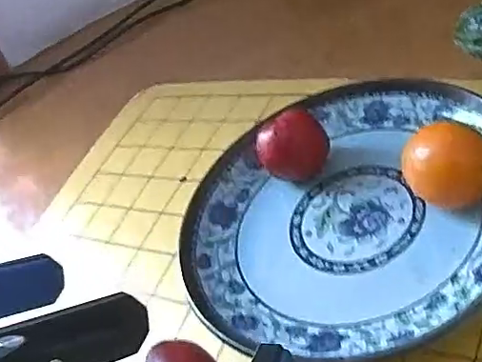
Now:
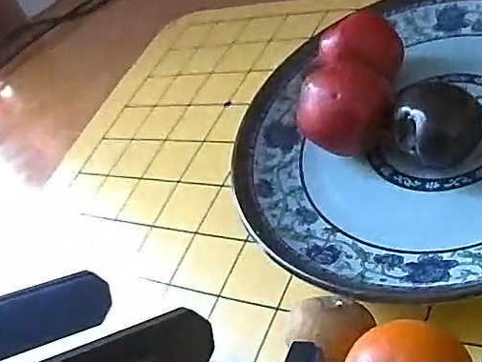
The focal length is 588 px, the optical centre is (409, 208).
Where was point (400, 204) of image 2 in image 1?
[311, 282]
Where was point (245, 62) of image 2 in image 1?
[200, 140]
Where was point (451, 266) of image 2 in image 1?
[343, 339]
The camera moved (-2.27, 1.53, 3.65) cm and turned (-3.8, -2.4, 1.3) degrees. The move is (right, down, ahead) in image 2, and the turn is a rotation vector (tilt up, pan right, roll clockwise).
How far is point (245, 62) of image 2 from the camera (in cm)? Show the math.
Same point in image 1: (200, 140)
Lens distortion: too large to triangulate
Depth ≈ 26.9 cm
